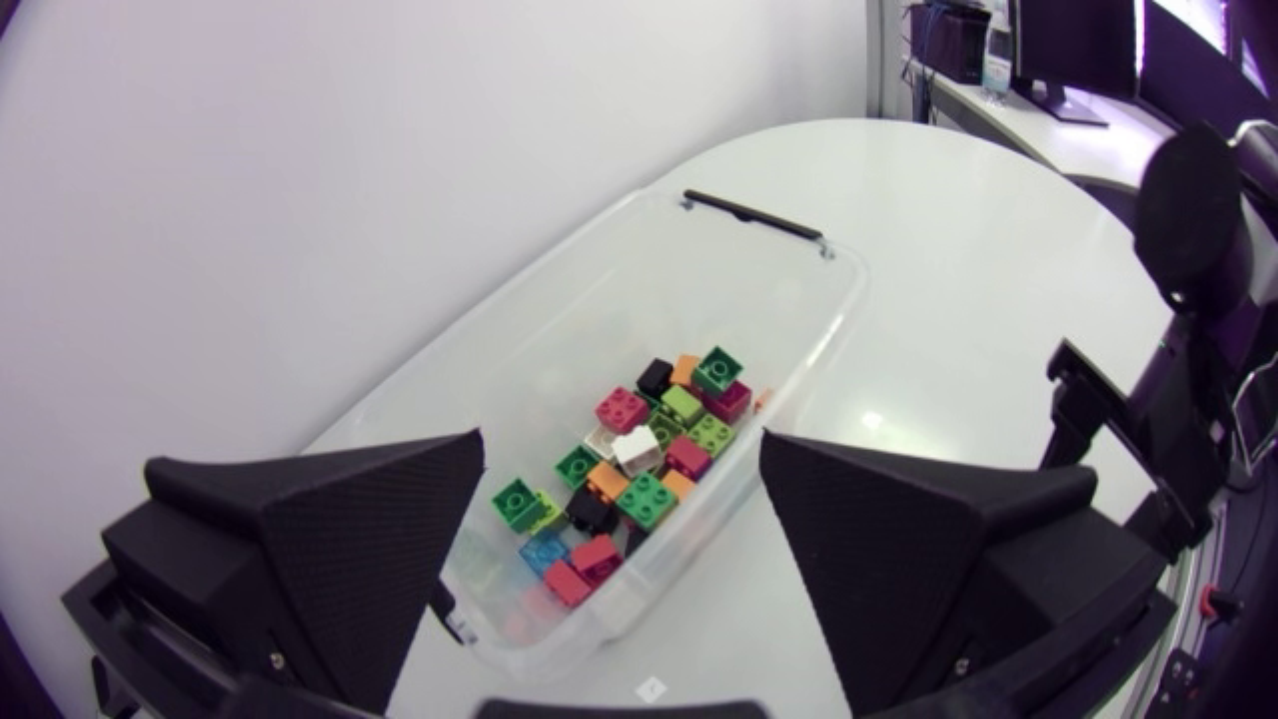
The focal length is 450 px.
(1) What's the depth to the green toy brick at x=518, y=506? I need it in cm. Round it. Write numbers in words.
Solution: thirty-three centimetres
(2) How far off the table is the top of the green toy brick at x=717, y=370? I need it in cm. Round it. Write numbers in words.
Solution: five centimetres
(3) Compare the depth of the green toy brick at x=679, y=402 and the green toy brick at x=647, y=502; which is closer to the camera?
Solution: the green toy brick at x=647, y=502
